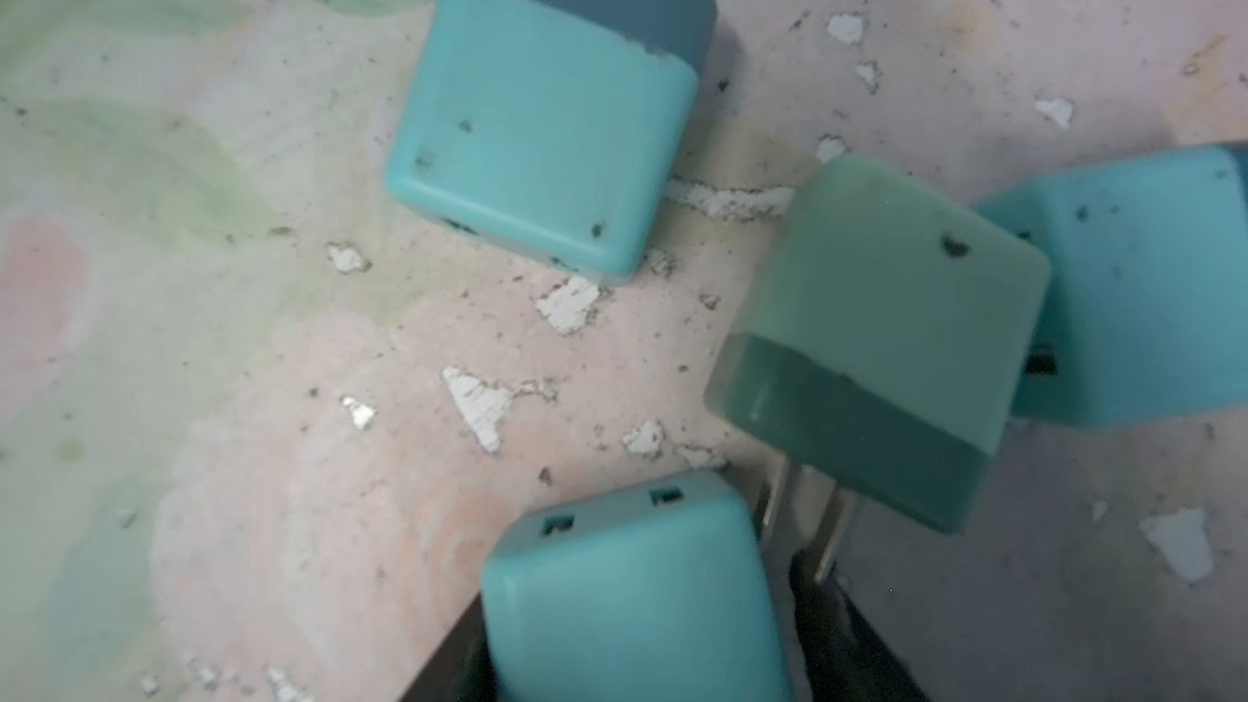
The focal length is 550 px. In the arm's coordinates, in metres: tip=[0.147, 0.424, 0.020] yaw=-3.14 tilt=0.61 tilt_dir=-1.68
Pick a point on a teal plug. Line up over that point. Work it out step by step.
Teal plug: pixel (642, 658)
Going straight down, the gripper lands at: (648, 606)
Gap right in the picture ≈ -0.002 m
Gap up in the picture ≈ 0.000 m
Picture right, in the arm's axes = (cos(yaw), sin(yaw)) = (cos(-3.14), sin(-3.14)) = (-1.000, -0.002)
Picture up, in the arm's axes = (-sin(yaw), cos(yaw)) = (0.002, -1.000)
Move = gap right × picture right + gap up × picture up = -0.002 × (-1.000, -0.002) + 0.000 × (0.002, -1.000) = (0.002, 0.000) m
Target = tip + move = (0.147, 0.424) + (0.002, 0.000) = (0.149, 0.424) m
Length of the move = √(0.002² + 0.000²) = 0.002 m
Lined up to begin with (within 0.02 m)? 0.002 < 0.02, so yes
